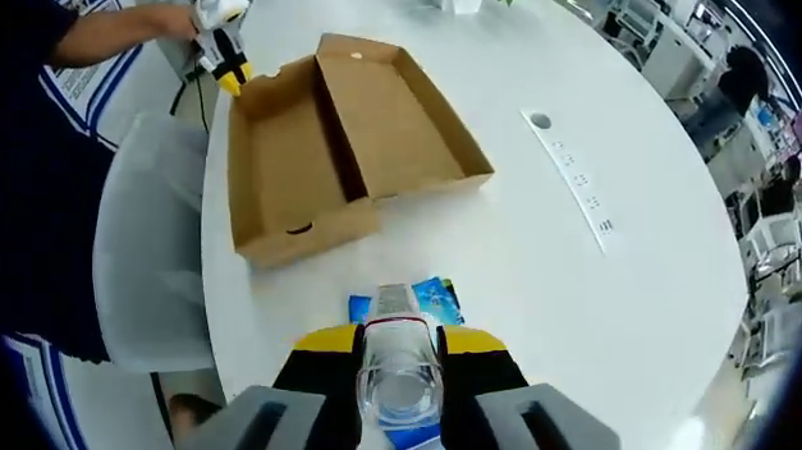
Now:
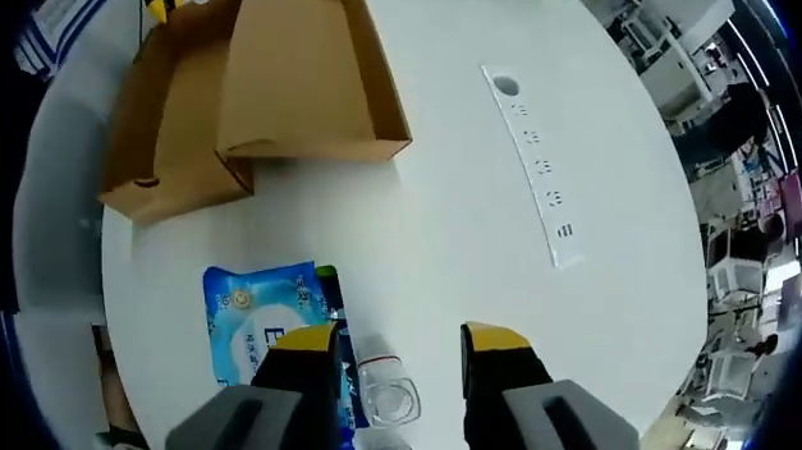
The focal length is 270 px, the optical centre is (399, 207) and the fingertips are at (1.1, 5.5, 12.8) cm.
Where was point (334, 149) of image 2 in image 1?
[440, 187]
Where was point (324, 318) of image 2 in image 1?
[457, 316]
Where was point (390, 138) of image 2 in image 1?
[477, 173]
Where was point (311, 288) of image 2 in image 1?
[443, 295]
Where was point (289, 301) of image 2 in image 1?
[428, 308]
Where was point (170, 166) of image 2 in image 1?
[315, 214]
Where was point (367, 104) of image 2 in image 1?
[448, 148]
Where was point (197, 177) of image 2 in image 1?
[345, 221]
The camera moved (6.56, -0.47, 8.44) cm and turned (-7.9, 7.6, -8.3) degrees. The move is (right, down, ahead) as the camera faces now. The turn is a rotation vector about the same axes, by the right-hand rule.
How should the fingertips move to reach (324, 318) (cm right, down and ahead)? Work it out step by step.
In image 1: (457, 316)
Lens distortion: too large to triangulate
Depth by eye ≈ 18.4 cm
Right of the camera ≈ -5.7 cm
Down from the camera ≈ 8.4 cm
From the fingertips = (right, down, depth) - fingertips = (-5.7, 8.4, 18.4) - (1.1, 5.5, 12.8) = (-6.8, 2.9, 5.6) cm
If I closed now, would that point be between the fingertips? no
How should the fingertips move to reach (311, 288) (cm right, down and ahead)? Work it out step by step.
In image 1: (443, 295)
Lens distortion: too large to triangulate
Depth by eye ≈ 19.1 cm
Right of the camera ≈ -6.7 cm
Down from the camera ≈ 6.2 cm
From the fingertips = (right, down, depth) - fingertips = (-6.7, 6.2, 19.1) - (1.1, 5.5, 12.8) = (-7.8, 0.7, 6.3) cm
If I closed now, would that point be between the fingertips? no
